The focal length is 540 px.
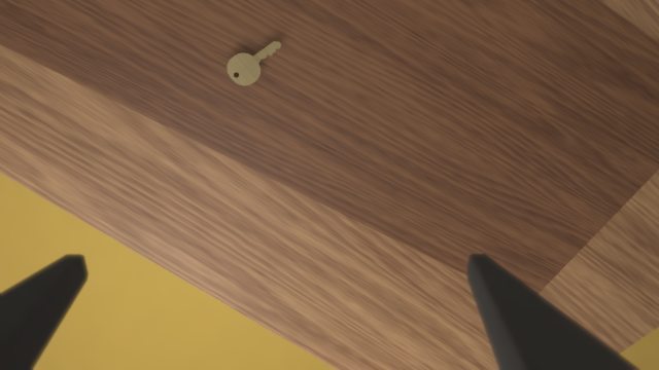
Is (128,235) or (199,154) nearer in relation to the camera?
(199,154)

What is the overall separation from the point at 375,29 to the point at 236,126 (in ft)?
0.408

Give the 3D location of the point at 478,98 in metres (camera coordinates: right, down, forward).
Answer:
(0.109, -0.064, 0.394)

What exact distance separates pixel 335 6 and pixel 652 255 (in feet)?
1.122

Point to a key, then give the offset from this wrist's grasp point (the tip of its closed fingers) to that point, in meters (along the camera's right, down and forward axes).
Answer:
(249, 64), offset (-0.046, -0.101, 0.271)

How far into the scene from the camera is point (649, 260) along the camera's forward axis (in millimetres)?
464

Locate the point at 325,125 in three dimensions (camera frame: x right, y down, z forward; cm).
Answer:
(-0.3, -4.4, 40.4)

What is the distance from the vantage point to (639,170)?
422mm

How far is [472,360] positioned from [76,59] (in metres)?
0.431

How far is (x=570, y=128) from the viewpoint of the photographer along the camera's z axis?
0.406 metres

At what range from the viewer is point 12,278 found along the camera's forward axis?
1607 mm

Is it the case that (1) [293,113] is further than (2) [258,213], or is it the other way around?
(2) [258,213]

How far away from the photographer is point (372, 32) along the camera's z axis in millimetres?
371

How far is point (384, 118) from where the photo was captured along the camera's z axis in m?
0.401

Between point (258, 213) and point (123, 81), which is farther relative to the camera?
point (258, 213)

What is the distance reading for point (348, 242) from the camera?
454 millimetres

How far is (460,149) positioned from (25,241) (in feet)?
4.933

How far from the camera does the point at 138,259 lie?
5.173 feet
